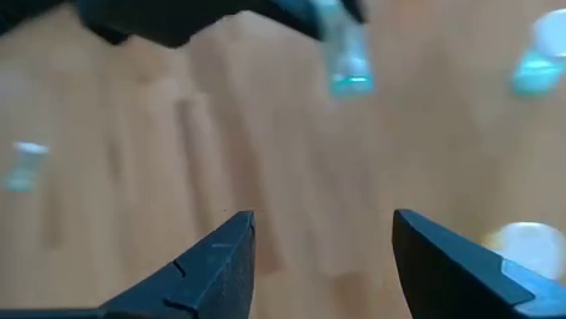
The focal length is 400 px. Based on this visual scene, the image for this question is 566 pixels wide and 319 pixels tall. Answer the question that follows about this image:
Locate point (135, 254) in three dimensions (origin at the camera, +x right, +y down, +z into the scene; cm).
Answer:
(-17.2, 11.2, 47.0)

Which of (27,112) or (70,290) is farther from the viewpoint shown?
(27,112)

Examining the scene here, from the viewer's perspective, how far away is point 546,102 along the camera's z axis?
249mm

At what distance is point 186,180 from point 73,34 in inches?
11.55

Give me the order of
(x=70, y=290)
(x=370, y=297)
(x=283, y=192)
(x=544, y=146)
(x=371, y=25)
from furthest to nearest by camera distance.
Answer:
(x=70, y=290) → (x=283, y=192) → (x=370, y=297) → (x=371, y=25) → (x=544, y=146)

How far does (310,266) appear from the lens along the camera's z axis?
412mm

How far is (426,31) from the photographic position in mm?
280

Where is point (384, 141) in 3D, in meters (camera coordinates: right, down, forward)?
(0.070, -0.012, 0.269)

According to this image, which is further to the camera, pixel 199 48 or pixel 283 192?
pixel 199 48

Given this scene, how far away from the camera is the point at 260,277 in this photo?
424 mm

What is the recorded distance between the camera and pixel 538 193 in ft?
0.786

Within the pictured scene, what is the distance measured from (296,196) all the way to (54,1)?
47.3 centimetres

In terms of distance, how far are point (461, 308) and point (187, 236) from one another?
1.358ft

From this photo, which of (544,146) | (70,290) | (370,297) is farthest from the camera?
(70,290)

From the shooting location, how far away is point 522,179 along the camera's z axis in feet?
0.799

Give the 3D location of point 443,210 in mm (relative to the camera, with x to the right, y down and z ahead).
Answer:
(103, 32, 250)

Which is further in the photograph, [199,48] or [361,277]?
[199,48]

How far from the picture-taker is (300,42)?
46.8 cm

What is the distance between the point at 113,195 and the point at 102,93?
14.1cm

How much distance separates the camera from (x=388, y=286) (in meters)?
0.388

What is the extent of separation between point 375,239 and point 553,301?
35.0 cm

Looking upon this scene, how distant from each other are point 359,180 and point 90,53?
0.411 meters

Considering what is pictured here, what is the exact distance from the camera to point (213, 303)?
0.211 feet
